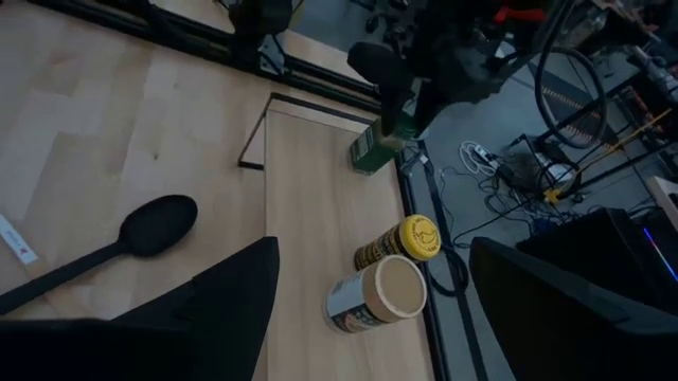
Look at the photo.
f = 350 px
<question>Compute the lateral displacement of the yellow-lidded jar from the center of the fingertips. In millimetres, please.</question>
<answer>60mm to the right</answer>
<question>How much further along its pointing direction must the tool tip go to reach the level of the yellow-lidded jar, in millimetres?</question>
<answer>224mm</answer>
